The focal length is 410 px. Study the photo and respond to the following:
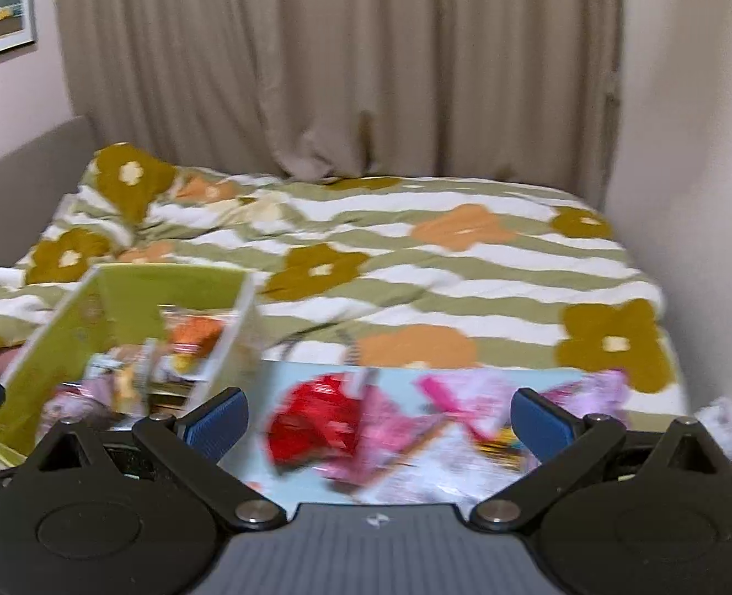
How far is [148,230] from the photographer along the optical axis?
1.16 metres

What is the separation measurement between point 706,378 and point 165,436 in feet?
3.64

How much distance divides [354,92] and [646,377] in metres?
1.18

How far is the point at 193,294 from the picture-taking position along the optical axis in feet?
1.60

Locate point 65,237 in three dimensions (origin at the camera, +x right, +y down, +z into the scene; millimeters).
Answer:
(-944, -187, 1029)

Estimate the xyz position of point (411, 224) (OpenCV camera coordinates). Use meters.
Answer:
(0.125, -0.204, 1.129)

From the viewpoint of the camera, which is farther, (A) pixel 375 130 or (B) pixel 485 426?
(A) pixel 375 130

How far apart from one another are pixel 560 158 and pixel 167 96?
1.52 metres

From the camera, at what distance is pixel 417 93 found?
1.27 meters

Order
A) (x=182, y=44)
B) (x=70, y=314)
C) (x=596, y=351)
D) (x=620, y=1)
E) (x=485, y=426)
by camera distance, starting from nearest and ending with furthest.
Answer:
(x=485, y=426), (x=70, y=314), (x=596, y=351), (x=620, y=1), (x=182, y=44)

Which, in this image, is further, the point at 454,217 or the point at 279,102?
the point at 279,102

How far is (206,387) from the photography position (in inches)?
12.85

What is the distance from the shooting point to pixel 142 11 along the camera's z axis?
3.607 feet

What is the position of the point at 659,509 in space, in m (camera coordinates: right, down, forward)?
(0.047, 0.034, 0.047)

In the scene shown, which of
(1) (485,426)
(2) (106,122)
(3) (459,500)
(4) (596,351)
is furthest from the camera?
(2) (106,122)

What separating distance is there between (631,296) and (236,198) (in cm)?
113.3

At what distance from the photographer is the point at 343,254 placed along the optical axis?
101.9 centimetres

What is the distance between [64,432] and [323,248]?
3.268 feet

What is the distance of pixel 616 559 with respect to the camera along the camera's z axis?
1.56 inches

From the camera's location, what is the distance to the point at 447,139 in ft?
4.66

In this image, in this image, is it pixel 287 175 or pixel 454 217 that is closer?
pixel 454 217

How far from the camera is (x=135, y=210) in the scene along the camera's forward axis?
3.760ft

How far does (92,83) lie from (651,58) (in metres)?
2.06
